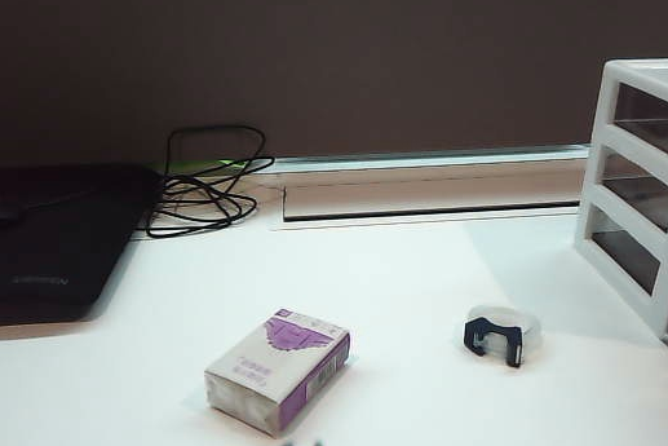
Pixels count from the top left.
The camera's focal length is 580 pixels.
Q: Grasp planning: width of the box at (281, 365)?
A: around 5.4 centimeters
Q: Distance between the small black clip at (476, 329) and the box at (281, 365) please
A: around 13.0 centimeters
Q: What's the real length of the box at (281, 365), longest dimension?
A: around 7.6 centimeters
